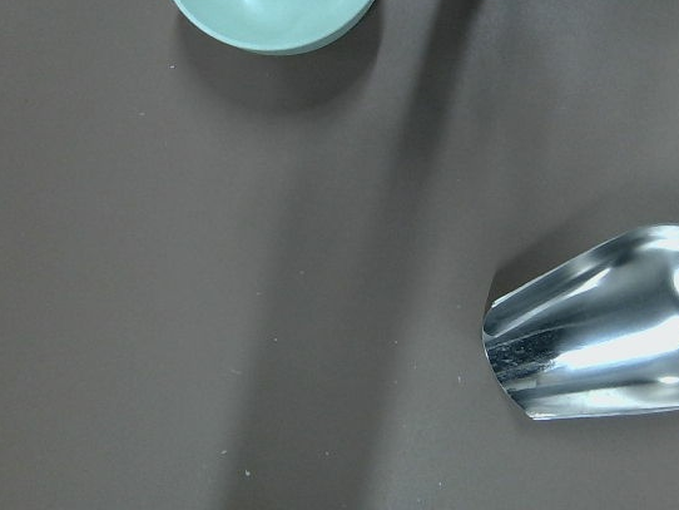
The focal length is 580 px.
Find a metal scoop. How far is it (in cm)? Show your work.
Pixel: (633, 325)
Edge pixels: (625, 234), (638, 414)
Span in the image = sqrt((638 - 625)^2 + (414 - 234)^2) = 180 px
Physical span ≈ 10.2 cm
Distance from the camera = focal length * physical span / span in the image = 580 * 10.2 / 180 = 32.9 cm
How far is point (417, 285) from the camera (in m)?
0.357
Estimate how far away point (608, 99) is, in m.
0.352
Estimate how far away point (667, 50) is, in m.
0.351
